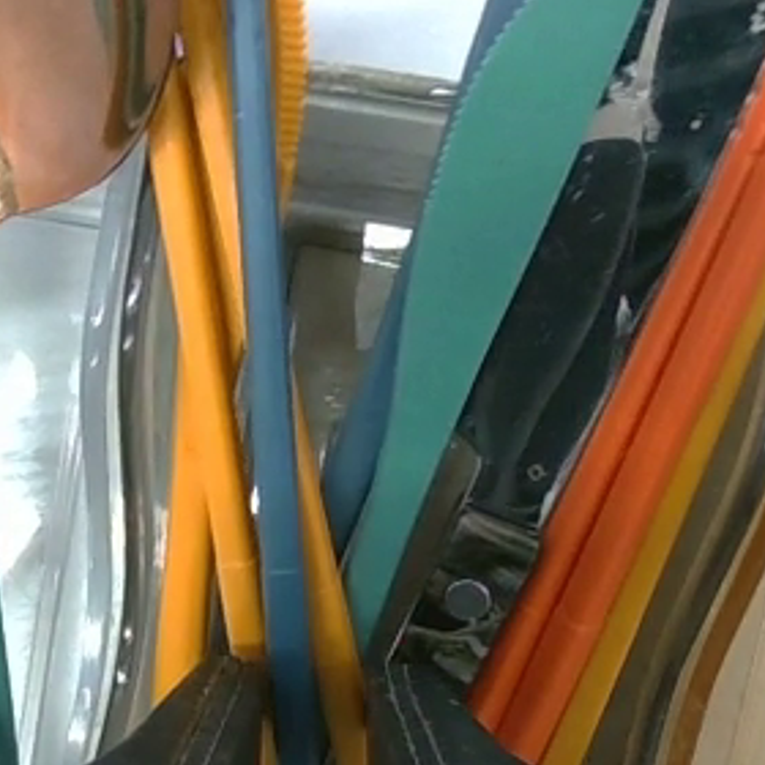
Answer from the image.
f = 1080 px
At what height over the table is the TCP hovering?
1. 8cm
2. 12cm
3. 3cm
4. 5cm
4
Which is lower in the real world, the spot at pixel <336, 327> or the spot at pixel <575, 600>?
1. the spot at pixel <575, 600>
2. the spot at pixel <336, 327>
2
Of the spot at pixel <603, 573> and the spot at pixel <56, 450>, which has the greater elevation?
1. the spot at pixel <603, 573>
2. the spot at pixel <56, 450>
1
